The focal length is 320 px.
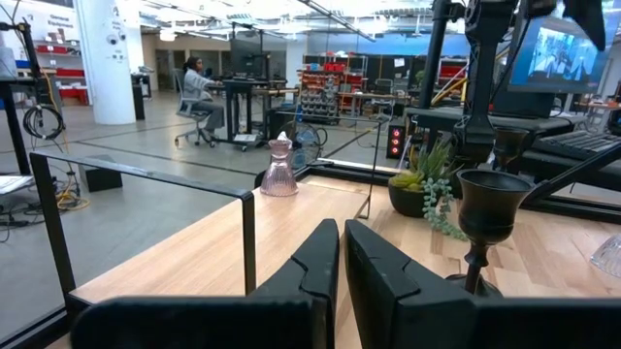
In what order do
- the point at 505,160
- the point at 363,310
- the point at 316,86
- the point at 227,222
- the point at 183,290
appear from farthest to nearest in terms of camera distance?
the point at 316,86 → the point at 505,160 → the point at 227,222 → the point at 183,290 → the point at 363,310

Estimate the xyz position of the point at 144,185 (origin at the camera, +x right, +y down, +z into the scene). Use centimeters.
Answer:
(-149.3, 7.0, 275.8)

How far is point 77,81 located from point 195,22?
6.323ft

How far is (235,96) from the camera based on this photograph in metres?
3.619

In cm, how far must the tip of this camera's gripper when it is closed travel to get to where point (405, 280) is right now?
4.6

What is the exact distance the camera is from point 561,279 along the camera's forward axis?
0.470 m

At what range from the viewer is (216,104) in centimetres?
361.6

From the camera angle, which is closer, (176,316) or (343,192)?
(176,316)

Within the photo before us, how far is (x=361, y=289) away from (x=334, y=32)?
4.770m

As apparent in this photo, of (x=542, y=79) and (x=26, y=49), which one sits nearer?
(x=542, y=79)

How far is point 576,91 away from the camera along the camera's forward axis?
118.3 cm

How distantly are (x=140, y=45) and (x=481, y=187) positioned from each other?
215.18 inches

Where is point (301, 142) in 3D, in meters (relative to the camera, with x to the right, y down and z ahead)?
(-0.130, -0.374, 3.392)

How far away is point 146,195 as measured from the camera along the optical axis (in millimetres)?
2578

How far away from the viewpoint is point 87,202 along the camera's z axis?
7.923 feet

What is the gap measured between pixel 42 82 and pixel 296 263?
2998 mm

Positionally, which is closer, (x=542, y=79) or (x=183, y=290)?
(x=183, y=290)

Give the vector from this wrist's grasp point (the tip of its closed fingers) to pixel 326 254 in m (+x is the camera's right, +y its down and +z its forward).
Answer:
(-0.007, 0.000, -0.032)

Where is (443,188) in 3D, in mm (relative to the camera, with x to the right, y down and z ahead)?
(246, 20, 590)

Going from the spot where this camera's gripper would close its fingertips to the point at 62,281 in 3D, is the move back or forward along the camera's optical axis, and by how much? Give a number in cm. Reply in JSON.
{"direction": "forward", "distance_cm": 17.7}

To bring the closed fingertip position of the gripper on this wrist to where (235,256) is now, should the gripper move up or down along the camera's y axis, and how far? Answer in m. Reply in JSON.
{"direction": "down", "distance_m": 0.070}

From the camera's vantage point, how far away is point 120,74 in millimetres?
4169

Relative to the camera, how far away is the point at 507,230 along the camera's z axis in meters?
0.311

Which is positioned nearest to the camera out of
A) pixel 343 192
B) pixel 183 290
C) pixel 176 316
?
pixel 176 316

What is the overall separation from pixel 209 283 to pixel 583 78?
4.956ft

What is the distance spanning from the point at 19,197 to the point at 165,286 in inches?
113.87

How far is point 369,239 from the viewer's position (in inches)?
3.41
